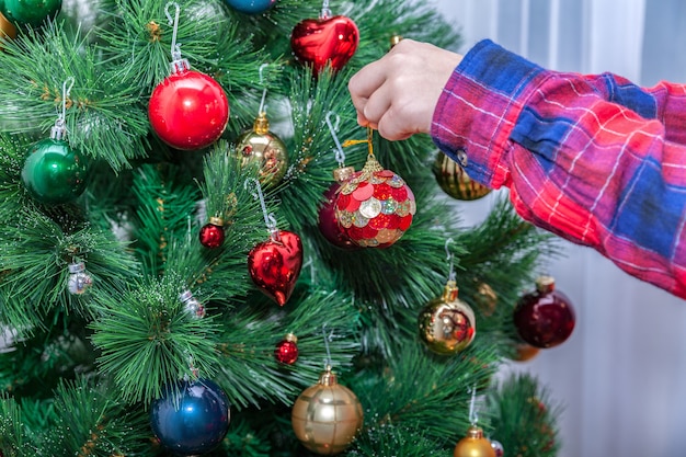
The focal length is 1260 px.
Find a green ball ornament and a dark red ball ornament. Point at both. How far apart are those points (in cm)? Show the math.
Green ball ornament: at (54, 172), depth ≈ 97.7 cm
Dark red ball ornament: at (189, 109), depth ≈ 99.0 cm
Gap in the image plane ≈ 11.4 cm
Depth gap = 99.0 - 97.7 = 1.3 cm
Distance = √(gap in the image plane² + depth gap²) = √(11.4² + 1.3²) = 11.5 cm
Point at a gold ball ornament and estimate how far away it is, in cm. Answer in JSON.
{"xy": [327, 415], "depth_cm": 108.5}
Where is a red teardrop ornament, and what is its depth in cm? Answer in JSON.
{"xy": [276, 265], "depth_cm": 102.3}
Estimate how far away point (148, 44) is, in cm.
102.1
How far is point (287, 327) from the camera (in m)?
1.108
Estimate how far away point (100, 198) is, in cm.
117.8
